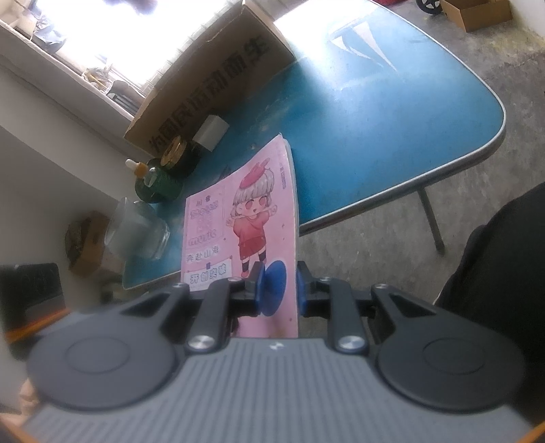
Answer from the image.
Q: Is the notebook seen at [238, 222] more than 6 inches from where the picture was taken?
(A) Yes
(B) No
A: (A)
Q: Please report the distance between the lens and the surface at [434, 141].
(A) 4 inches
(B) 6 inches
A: (B)
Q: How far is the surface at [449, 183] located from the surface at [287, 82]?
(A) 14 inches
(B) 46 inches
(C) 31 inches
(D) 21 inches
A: (D)
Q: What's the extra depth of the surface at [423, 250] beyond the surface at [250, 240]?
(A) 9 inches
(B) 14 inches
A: (B)
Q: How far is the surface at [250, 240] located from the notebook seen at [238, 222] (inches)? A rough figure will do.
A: 1 inch
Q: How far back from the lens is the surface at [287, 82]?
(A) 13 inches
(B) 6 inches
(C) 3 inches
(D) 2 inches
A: (A)
